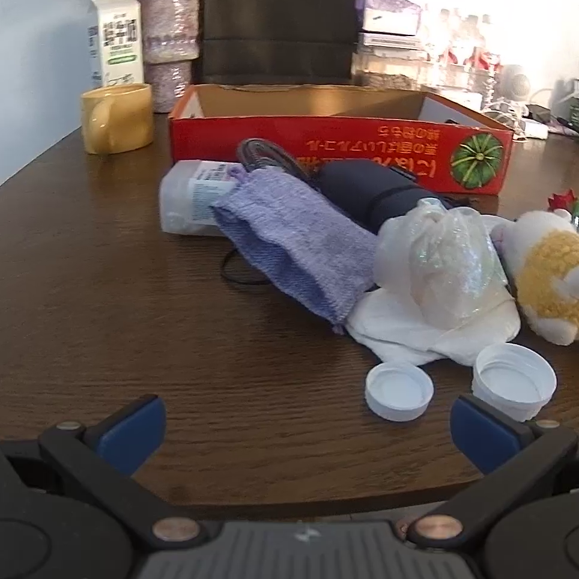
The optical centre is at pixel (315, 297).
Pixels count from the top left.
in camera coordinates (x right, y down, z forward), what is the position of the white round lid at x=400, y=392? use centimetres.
[3.9, 4.5, 18.9]

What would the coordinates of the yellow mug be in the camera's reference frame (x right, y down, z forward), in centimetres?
[-22.9, -20.9, 46.9]

